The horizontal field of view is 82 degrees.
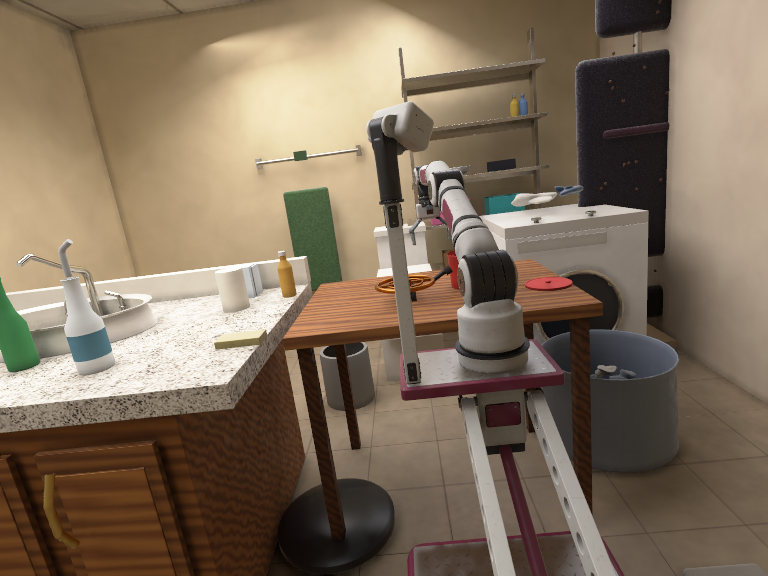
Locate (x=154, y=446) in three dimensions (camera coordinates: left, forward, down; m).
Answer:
(0.550, 1.059, 0.380)

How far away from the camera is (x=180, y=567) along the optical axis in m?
1.139

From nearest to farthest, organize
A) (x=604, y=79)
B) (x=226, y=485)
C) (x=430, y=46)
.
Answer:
(x=226, y=485)
(x=604, y=79)
(x=430, y=46)

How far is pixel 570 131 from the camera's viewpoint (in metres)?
3.416

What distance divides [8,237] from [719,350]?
4071mm

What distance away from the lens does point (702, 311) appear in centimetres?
245.7

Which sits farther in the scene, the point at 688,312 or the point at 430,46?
the point at 430,46

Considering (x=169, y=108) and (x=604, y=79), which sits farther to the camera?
(x=169, y=108)

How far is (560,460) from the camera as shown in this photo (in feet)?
2.751

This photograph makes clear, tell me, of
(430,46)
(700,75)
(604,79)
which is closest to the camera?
(700,75)

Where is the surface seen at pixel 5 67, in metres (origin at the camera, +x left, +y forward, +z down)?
(2.344, 2.740, -1.366)

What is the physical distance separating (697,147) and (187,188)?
3500 mm

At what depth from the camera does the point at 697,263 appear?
8.043 feet

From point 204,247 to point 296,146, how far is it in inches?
45.34

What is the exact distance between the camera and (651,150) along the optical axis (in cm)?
260.5

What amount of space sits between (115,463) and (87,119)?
3.356 meters

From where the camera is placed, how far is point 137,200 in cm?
364.4

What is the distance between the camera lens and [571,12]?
10.555ft

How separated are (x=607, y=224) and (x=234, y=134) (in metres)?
2.776

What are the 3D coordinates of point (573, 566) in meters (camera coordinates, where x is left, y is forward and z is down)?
(-0.480, 1.122, 0.706)

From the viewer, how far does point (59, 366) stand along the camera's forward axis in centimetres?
127.3

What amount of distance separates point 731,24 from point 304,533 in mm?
2837

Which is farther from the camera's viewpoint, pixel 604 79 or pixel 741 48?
pixel 604 79
